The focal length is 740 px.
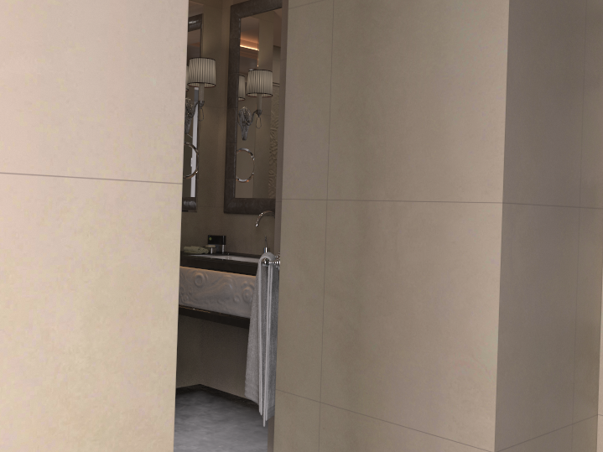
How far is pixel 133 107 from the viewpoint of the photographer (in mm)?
1125

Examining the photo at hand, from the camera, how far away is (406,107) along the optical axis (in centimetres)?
213

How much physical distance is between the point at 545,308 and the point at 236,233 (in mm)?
2766

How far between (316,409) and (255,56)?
106 inches

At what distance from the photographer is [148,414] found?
1.17 m

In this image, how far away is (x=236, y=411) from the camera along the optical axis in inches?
163

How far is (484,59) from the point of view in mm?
1954

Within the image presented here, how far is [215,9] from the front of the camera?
471 centimetres

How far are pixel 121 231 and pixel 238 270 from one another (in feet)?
8.80

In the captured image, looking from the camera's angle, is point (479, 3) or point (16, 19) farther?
point (479, 3)

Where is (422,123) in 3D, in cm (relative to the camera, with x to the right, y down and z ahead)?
(33, -28, 209)

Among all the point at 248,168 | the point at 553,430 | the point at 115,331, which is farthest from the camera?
the point at 248,168

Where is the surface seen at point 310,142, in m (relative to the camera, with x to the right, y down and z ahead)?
(0.03, -0.27, 2.38)

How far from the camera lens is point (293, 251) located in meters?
2.44

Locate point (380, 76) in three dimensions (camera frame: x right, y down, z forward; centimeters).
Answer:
(23, -44, 219)

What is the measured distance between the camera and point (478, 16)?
6.45ft

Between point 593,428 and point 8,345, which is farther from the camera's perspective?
point 593,428

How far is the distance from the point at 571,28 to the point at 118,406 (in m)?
1.69

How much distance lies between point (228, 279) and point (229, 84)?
1.40 metres

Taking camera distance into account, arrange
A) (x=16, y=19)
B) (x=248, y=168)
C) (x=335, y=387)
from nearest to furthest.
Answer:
1. (x=16, y=19)
2. (x=335, y=387)
3. (x=248, y=168)

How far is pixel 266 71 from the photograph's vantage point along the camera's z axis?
4431 millimetres

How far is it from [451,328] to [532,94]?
658mm

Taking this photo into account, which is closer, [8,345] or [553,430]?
[8,345]
